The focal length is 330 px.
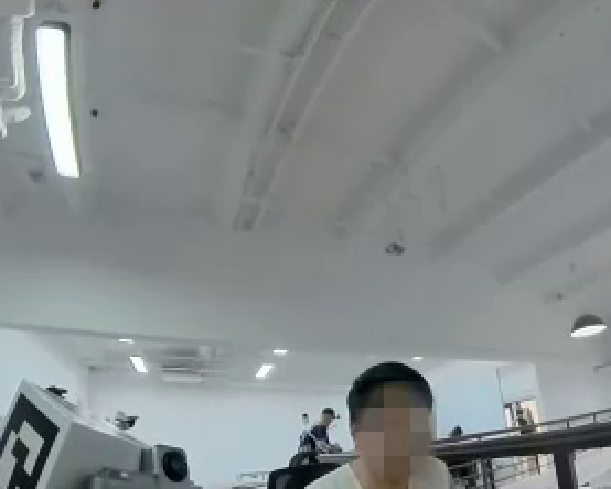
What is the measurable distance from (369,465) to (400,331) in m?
3.199

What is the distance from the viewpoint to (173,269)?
3.571 m

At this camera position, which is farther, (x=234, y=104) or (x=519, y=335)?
(x=519, y=335)

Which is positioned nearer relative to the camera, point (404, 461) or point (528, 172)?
point (404, 461)

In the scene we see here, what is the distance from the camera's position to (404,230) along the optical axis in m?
3.809

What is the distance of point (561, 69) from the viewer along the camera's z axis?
6.417ft

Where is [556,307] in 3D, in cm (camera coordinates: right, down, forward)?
(373.4, 79.7, 403.6)

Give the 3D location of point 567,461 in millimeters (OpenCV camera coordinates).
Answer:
(712, 615, 607)

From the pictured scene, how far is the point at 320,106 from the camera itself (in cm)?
263.6

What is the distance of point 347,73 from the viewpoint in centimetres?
238.7

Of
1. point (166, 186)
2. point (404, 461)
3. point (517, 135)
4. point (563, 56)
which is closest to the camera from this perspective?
point (404, 461)

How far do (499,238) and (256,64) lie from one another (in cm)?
311.8

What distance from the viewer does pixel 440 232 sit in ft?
12.340

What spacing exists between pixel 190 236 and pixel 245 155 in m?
1.201

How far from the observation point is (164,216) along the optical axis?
148.25 inches

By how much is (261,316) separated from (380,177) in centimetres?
177.4

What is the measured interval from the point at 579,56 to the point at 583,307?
4.091 meters

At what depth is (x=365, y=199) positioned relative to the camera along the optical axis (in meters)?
3.459

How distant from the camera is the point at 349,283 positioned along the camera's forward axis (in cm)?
376.5

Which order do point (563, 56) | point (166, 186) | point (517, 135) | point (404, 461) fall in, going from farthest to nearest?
point (166, 186), point (517, 135), point (563, 56), point (404, 461)

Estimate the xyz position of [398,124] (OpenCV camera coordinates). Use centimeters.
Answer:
(67.2, -98.4, 269.0)

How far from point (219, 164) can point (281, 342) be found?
1.727m

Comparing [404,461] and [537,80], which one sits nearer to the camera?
[404,461]
